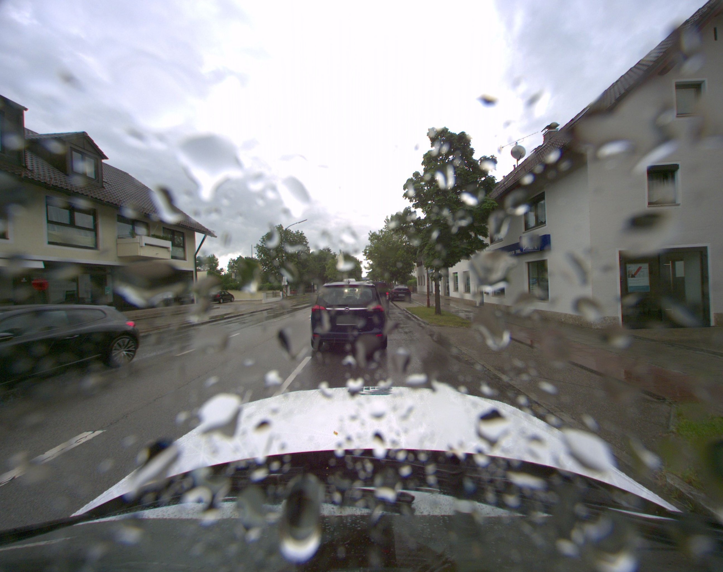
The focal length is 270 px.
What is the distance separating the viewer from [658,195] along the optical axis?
827 centimetres

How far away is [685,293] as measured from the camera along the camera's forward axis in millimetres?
8418

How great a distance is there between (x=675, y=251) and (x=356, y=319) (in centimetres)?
980

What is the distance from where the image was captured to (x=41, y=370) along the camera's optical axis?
424 cm

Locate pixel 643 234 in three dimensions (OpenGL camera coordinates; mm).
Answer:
(8192, 1451, -8006)

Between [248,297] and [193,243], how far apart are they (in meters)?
13.1

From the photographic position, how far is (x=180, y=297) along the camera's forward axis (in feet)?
71.4

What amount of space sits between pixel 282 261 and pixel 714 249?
126 feet

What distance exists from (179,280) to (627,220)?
2659cm

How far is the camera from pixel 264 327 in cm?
1047

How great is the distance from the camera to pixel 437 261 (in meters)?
11.4

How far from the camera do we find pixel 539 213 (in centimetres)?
1082

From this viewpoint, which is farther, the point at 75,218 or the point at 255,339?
the point at 75,218

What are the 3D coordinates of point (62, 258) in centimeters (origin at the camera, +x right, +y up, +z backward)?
(-1429, 118, -1273)

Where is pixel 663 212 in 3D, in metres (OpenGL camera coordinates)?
(8.75, 2.10, -7.98)

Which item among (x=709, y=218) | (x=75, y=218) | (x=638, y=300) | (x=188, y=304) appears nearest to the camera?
(x=709, y=218)

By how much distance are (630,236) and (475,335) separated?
17.9 feet

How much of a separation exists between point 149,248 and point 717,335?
23840 mm

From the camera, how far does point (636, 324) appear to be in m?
8.00

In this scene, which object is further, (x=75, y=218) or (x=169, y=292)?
(x=169, y=292)

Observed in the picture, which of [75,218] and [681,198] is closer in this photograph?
[681,198]

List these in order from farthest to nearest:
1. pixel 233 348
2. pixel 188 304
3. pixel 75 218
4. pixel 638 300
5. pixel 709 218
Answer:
pixel 188 304 > pixel 75 218 > pixel 638 300 > pixel 709 218 > pixel 233 348

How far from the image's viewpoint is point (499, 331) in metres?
8.33
